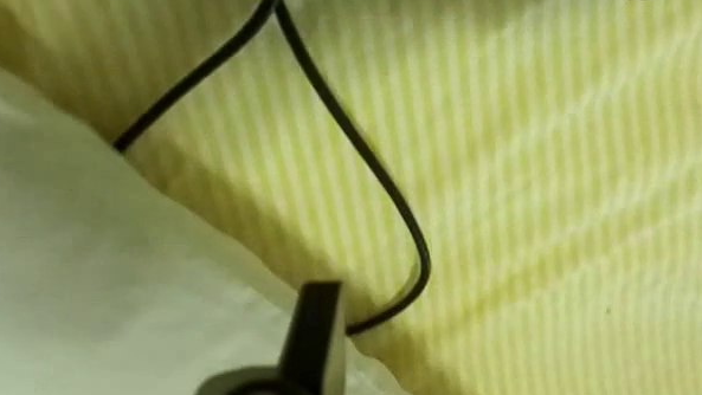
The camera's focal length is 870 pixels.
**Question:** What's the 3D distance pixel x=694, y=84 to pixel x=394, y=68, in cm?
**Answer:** Around 14.0 centimetres

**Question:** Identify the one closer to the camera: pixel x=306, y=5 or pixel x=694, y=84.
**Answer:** Pixel x=306, y=5

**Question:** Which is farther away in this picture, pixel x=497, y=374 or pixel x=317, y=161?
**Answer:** Pixel x=497, y=374

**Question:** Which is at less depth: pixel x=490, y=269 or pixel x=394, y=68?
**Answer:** Pixel x=394, y=68

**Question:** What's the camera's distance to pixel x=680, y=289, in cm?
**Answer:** Around 44.0 centimetres

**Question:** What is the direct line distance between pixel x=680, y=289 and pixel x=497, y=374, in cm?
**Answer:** Around 10.5 centimetres

